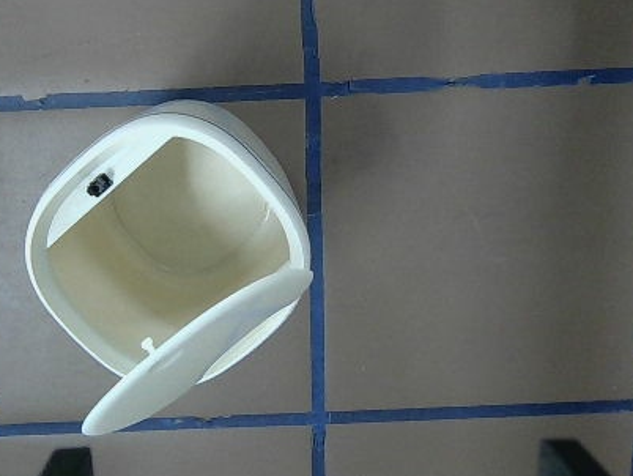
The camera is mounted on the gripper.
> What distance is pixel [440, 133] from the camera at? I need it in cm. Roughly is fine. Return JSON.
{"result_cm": 49}
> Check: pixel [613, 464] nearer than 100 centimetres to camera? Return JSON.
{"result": true}
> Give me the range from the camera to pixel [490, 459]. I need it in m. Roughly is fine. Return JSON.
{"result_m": 0.56}
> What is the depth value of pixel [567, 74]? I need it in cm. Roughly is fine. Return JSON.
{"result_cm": 48}
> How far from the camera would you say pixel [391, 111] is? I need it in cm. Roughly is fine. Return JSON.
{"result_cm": 48}
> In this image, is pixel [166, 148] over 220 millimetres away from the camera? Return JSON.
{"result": true}
